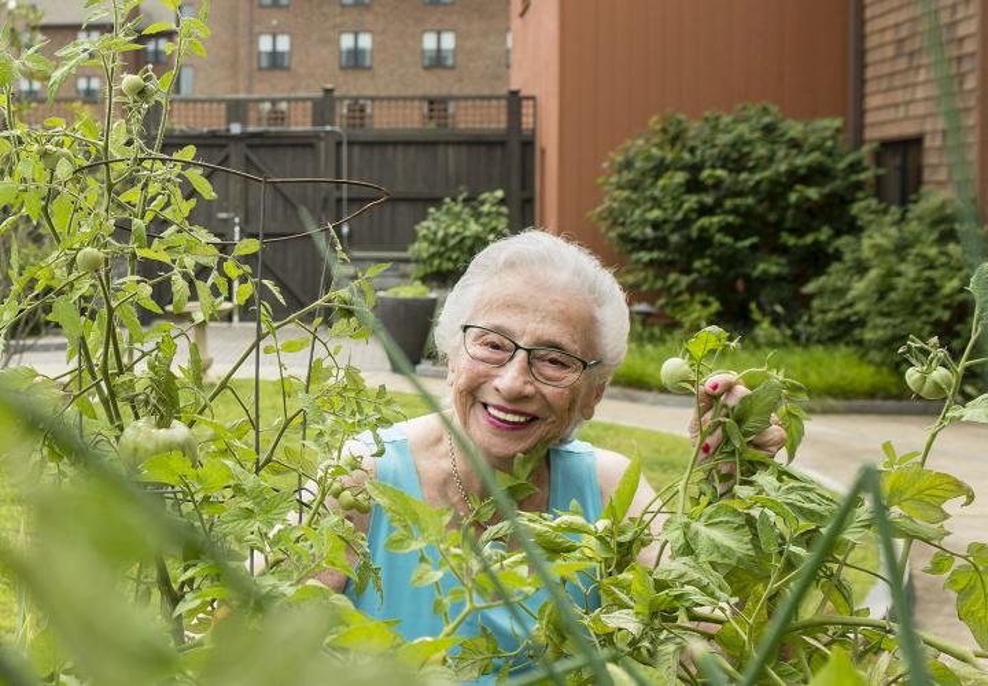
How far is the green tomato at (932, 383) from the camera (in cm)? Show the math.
Endpoints: (905, 382), (954, 382)
Actual size ≈ 4.0 cm
Size in pixels = 954 − 905 = 49 px
Focal length ≈ 1290 px
Depth = focal length × actual size ÷ size in pixels = 1290 × 4.0 ÷ 49 = 105.3 cm
